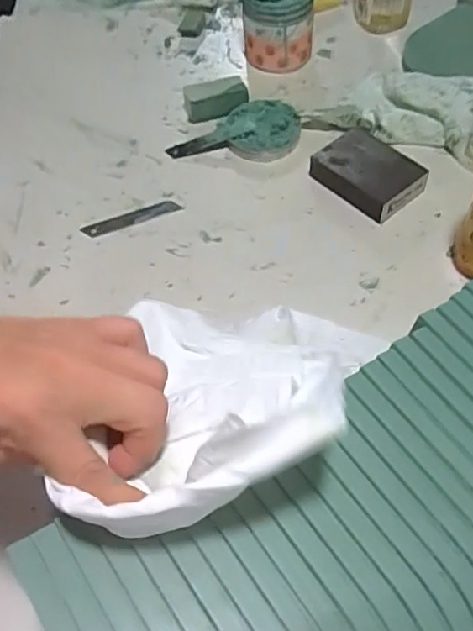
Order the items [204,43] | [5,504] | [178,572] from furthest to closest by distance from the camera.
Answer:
[204,43] → [5,504] → [178,572]

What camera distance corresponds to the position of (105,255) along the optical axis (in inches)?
22.35

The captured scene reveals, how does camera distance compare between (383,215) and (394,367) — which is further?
(383,215)

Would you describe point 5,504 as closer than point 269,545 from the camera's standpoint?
No

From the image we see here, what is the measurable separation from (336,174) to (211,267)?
0.546 ft

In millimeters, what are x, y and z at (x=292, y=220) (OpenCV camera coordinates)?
(60, -92, 577)

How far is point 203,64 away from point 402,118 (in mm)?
274

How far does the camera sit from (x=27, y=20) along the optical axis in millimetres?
844

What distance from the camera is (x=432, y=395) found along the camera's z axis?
28.4 cm

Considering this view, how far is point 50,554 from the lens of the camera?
0.246 m

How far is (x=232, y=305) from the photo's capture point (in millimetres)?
516

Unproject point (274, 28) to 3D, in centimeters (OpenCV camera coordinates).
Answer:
(4.7, -31.9, 68.7)

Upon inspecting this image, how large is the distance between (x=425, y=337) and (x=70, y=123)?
1.764 feet

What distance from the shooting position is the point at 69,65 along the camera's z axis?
784 mm

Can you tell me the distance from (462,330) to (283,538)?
158 mm

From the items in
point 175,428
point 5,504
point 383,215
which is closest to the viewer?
point 175,428

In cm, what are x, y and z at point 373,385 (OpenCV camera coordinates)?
(7.6, 4.0, 28.8)

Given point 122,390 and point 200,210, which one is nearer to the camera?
point 122,390

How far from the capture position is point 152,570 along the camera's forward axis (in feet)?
0.780

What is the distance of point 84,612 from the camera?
0.761 ft

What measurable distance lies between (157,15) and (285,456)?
74.8 centimetres

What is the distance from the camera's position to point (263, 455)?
205 mm

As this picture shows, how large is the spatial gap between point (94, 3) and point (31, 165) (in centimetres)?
34.1
